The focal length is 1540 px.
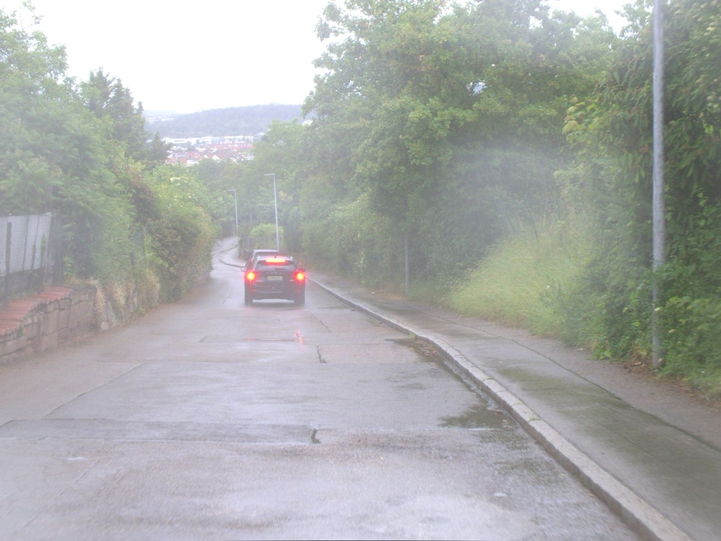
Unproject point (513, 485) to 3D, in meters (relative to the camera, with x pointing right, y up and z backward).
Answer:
(0.99, -1.38, -9.99)

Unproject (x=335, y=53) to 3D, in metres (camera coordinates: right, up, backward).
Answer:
(-0.70, 6.11, -43.80)

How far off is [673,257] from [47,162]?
1377 centimetres

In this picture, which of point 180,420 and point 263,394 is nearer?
point 180,420

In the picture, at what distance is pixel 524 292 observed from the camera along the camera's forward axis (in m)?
25.9

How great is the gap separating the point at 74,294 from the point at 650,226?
9985 millimetres

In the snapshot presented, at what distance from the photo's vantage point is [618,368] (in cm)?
1699

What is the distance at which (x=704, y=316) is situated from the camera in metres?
15.1

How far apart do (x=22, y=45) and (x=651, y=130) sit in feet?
81.8

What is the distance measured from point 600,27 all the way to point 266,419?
29.9 metres

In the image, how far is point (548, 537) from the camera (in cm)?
827

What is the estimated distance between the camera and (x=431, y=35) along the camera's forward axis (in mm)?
35025

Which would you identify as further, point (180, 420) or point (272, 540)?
point (180, 420)

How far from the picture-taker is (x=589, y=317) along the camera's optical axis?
19.9 meters

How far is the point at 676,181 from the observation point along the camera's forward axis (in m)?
15.2

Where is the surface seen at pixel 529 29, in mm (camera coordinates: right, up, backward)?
(3710, 5243, -33906)

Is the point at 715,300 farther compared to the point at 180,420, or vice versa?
the point at 715,300

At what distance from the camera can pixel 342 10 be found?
44.0 meters

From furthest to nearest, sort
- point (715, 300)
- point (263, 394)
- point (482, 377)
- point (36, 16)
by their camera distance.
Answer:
point (36, 16) → point (482, 377) → point (263, 394) → point (715, 300)

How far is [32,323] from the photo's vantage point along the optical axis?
65.7ft

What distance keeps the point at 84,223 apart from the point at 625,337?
11.4m

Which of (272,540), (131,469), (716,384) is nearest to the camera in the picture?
(272,540)

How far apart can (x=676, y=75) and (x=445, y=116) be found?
59.0 feet
